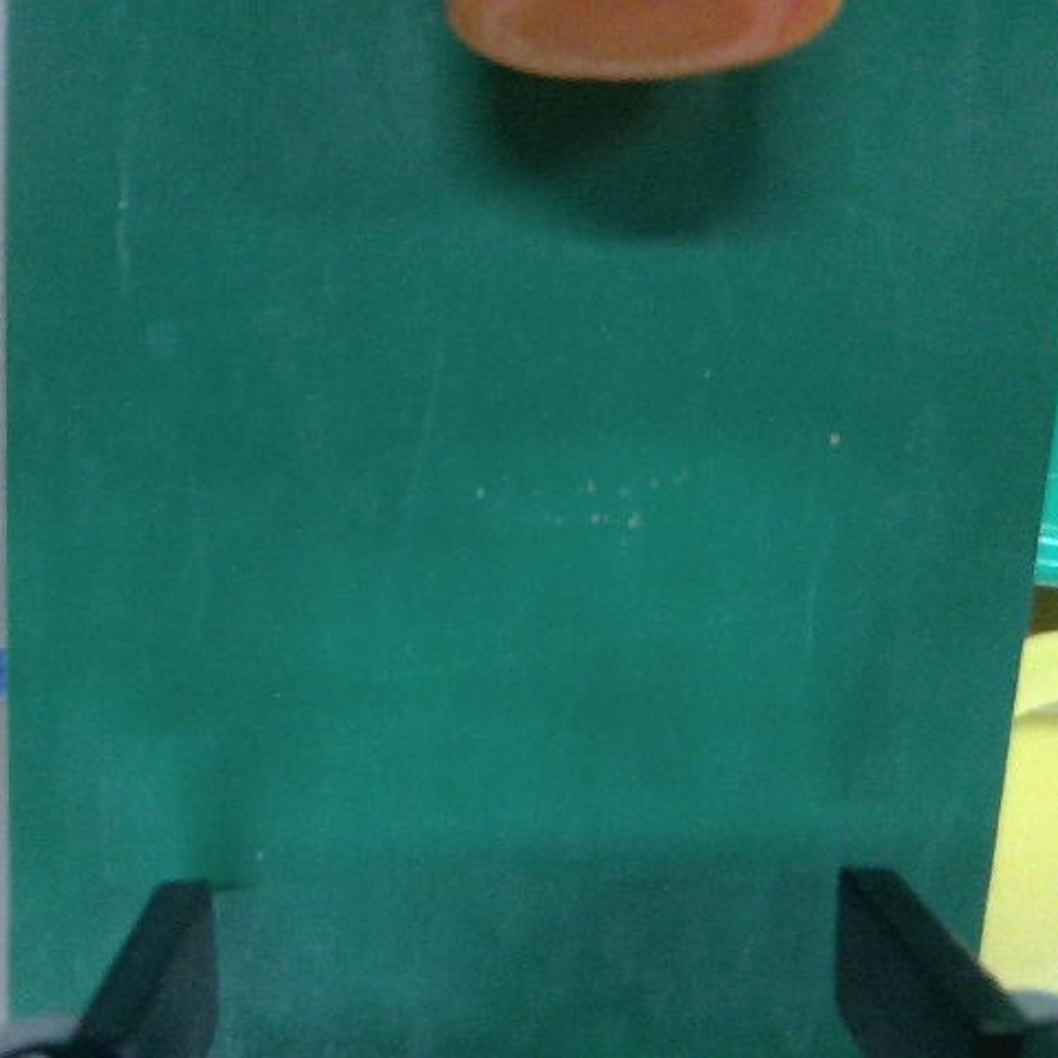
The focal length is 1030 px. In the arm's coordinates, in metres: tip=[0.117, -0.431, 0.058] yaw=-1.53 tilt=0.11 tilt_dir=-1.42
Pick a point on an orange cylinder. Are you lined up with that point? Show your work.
Orange cylinder: pixel (554, 38)
Going straight down, the gripper lands at: (518, 898)
Offset right in the picture ≈ 0.000 m
Offset up in the picture ≈ 0.119 m
Picture right, in the arm's axes = (cos(yaw), sin(yaw)) = (cos(-1.53), sin(-1.53)) = (0.041, -0.999)
Picture up, in the arm's axes = (-sin(yaw), cos(yaw)) = (0.999, 0.041)
Move = offset right · picture right + offset up · picture up = 0.000 · (0.041, -0.999) + 0.119 · (0.999, 0.041) = (0.119, 0.005) m
New position = tip + move = (0.117, -0.431) + (0.119, 0.005) = (0.236, -0.426) m
Distance to move = √(0.119² + 0.005²) = 0.119 m
Lined up (within 0.02 m)? 0.119 ≥ 0.02, so no
